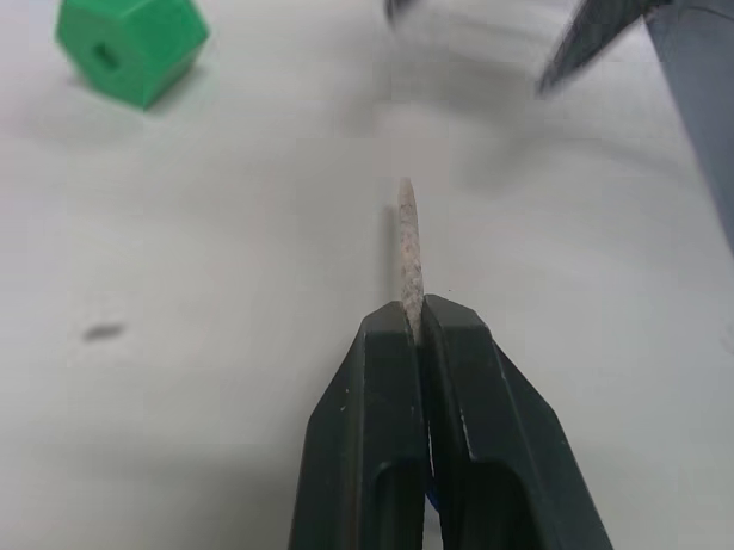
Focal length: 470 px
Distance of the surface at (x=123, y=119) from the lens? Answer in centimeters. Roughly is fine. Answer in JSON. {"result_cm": 15}
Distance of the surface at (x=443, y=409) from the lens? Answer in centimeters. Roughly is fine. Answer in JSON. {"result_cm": 7}
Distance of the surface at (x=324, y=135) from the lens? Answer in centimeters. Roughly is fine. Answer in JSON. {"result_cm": 16}
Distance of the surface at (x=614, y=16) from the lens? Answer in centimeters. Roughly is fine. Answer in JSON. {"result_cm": 11}
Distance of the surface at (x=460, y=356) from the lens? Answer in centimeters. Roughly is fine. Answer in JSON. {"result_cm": 7}
